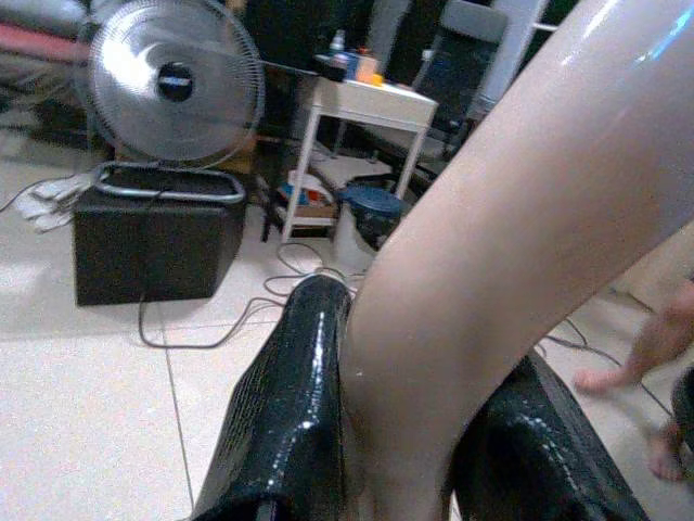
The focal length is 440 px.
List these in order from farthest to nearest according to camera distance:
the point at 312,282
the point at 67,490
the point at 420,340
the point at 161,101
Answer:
the point at 161,101
the point at 67,490
the point at 312,282
the point at 420,340

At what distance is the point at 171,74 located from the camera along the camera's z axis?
1031mm

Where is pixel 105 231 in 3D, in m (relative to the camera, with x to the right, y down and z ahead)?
(-0.566, -0.053, 1.033)

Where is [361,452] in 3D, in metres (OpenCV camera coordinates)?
(0.002, 0.030, 0.066)

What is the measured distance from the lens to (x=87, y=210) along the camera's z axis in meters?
0.997

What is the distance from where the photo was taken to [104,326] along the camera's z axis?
3.524ft

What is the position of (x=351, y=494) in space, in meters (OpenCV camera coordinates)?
(0.001, 0.038, 0.069)

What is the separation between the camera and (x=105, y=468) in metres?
0.822

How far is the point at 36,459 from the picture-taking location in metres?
0.802

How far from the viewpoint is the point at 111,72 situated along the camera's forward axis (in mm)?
998

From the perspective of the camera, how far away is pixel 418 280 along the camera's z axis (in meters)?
0.057

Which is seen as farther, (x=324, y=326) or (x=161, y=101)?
(x=161, y=101)

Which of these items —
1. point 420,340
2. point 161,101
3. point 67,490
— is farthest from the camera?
point 161,101

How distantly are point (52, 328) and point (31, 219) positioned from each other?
512mm

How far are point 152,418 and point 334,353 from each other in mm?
1004

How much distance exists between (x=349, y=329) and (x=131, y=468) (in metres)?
0.958

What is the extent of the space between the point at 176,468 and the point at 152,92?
826 millimetres

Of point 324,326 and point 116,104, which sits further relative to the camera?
point 116,104

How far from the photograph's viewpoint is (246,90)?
3.655 ft

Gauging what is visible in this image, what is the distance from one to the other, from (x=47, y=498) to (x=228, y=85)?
933 mm

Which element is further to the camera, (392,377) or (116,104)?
(116,104)

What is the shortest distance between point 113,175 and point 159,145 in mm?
165

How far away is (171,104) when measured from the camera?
105.4cm
